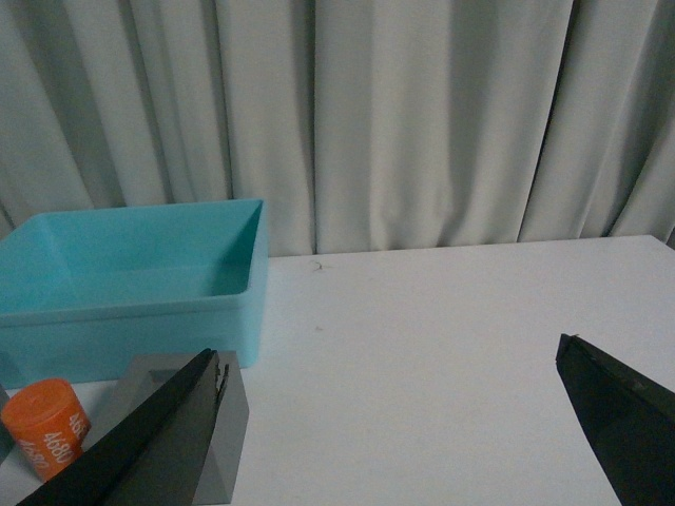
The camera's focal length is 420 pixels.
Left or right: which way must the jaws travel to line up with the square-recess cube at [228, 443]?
I'm going with left.
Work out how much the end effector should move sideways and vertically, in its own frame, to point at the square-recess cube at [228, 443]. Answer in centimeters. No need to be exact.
It's 10cm left and 23cm down.
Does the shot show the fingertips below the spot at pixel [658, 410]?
Nope.
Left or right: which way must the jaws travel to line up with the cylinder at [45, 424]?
I'm going with left.
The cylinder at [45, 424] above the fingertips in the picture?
Nope.
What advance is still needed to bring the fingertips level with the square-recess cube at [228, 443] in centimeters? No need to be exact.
14cm forward.
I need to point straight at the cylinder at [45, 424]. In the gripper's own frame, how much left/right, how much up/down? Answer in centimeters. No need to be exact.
Go 23cm left and 20cm down.
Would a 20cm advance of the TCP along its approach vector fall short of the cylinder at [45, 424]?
nope
